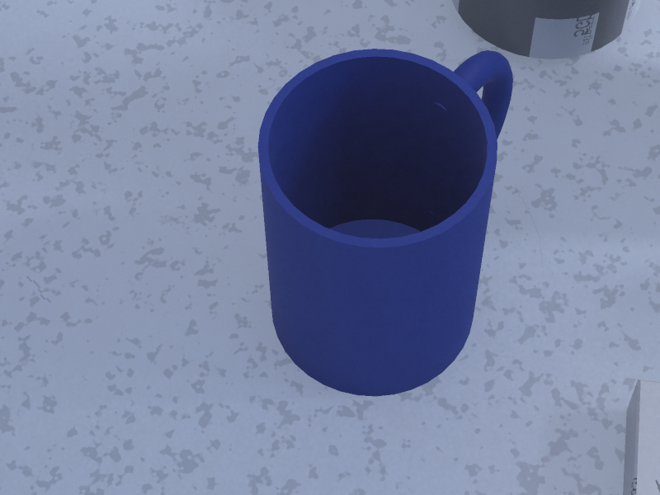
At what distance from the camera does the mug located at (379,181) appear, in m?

approximately 0.553m

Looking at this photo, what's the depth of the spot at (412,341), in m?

approximately 0.513m

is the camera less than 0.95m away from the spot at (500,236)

yep

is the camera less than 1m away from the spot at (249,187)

yep

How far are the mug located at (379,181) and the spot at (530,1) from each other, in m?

approximately 0.092m

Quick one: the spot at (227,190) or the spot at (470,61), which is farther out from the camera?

the spot at (227,190)

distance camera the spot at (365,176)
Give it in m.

approximately 0.550m

